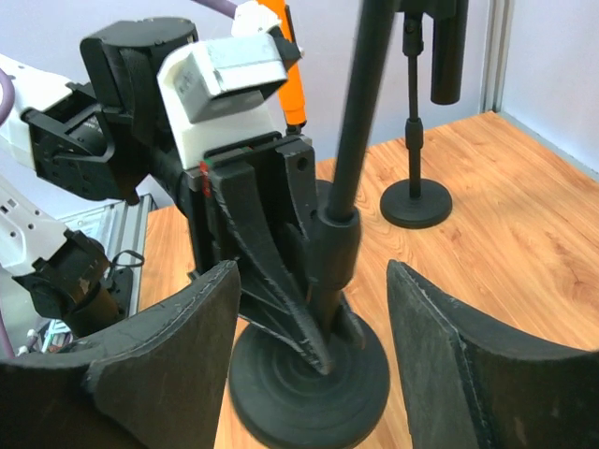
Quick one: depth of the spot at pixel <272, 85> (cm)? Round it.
It's roughly 19 cm from the lens.
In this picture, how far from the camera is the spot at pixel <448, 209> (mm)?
Roughly 590 mm from the viewpoint.
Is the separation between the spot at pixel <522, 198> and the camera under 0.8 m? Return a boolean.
True
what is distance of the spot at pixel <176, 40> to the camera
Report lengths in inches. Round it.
9 in, roughly.
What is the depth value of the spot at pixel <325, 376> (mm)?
Somewhere near 249 mm.
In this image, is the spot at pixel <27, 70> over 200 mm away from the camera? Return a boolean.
True
